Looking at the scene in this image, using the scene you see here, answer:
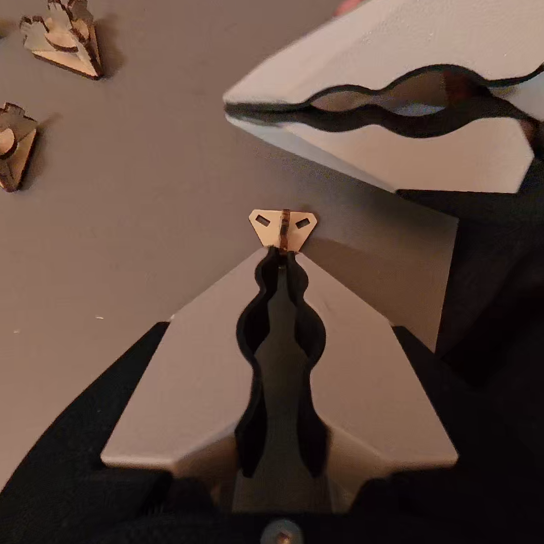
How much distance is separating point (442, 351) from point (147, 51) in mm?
200

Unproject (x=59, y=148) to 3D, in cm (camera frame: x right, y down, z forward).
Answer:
(-8.8, -5.1, 16.0)

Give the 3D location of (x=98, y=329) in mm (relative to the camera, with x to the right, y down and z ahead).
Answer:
(-65, 22, 140)

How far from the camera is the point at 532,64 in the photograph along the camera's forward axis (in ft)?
0.34

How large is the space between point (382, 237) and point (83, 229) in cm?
13.0

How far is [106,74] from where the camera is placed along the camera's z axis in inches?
6.91

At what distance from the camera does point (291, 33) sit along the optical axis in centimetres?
20.3

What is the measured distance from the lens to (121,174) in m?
0.16

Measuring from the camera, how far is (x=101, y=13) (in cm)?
18.5

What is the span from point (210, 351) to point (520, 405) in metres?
0.16

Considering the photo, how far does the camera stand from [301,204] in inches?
6.79

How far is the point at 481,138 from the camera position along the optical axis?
11.5 centimetres

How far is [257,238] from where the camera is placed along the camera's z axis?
0.16 metres

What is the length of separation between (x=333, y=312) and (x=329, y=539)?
0.06 meters

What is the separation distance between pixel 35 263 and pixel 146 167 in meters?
0.06

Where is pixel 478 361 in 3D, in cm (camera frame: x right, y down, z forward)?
(10.2, 4.4, 17.3)

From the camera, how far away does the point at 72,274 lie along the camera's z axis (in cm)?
14.5
